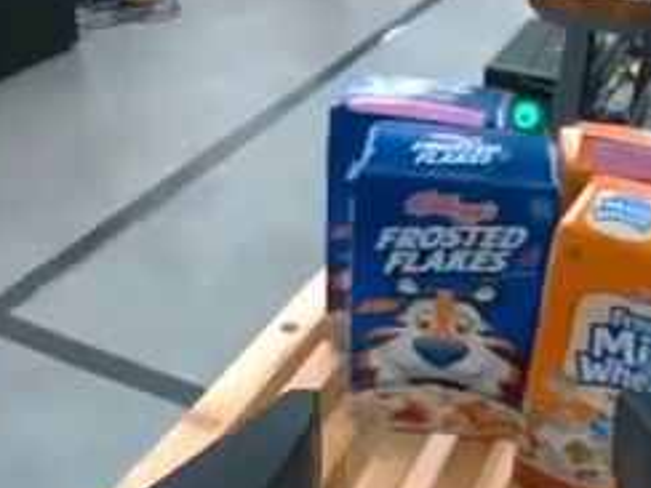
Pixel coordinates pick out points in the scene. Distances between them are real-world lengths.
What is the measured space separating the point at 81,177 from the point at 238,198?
0.50 m

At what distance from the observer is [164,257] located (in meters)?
2.35

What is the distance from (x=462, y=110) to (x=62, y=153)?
2695 millimetres

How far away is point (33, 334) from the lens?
2.06 metres

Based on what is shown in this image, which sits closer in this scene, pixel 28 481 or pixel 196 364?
pixel 28 481

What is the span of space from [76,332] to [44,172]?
0.87m

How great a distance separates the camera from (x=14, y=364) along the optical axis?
1967 mm

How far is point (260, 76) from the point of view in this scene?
3454mm

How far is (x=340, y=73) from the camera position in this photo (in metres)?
3.49

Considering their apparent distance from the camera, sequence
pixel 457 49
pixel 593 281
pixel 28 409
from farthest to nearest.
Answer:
1. pixel 457 49
2. pixel 28 409
3. pixel 593 281

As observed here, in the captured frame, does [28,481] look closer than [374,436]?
No

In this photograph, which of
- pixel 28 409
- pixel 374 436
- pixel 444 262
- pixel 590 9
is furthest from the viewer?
pixel 28 409

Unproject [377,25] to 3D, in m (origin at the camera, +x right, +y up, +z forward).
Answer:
(0.244, 0.995, 3.980)

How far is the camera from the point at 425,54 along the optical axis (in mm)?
3672

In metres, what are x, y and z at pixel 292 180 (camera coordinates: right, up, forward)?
(-0.098, 0.197, 2.729)

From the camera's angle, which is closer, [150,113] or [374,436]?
[374,436]

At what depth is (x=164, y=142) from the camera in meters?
2.96

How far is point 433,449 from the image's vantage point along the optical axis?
35.5 centimetres

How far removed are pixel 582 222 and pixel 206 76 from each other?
329.0cm

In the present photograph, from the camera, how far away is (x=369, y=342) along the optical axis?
13.65 inches

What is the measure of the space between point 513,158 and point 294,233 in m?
2.16

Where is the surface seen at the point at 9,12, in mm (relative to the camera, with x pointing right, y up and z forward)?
(-1153, 850, 3314)

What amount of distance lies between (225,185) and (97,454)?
115.2cm
